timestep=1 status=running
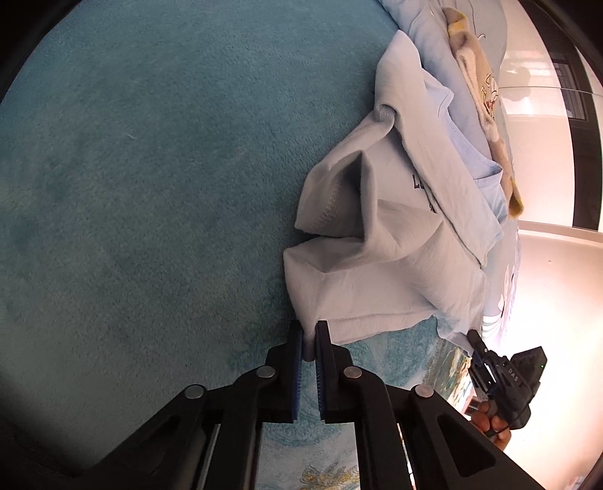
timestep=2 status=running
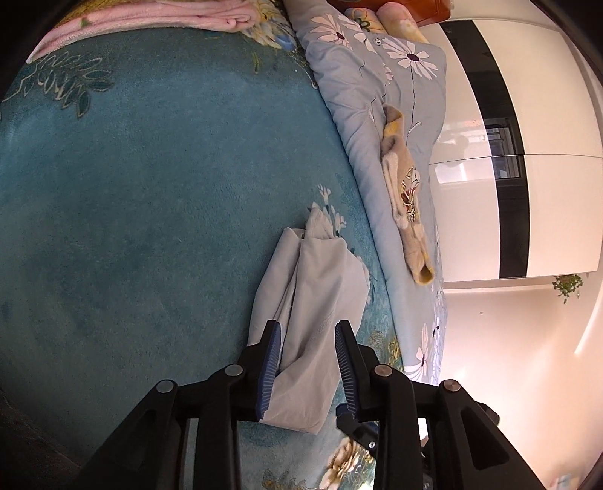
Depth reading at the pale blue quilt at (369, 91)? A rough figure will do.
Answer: 40 centimetres
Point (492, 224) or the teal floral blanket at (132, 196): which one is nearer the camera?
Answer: the teal floral blanket at (132, 196)
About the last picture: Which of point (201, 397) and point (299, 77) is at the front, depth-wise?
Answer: point (201, 397)
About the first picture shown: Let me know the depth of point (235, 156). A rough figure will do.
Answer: 10 centimetres
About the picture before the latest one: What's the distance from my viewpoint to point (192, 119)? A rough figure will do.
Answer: 9 centimetres
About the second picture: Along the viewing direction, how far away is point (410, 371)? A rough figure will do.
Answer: 63 centimetres
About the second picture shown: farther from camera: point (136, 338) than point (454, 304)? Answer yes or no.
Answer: no
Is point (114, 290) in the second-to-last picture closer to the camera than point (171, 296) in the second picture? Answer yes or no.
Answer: yes
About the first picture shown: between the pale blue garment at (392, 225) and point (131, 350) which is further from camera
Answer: the pale blue garment at (392, 225)
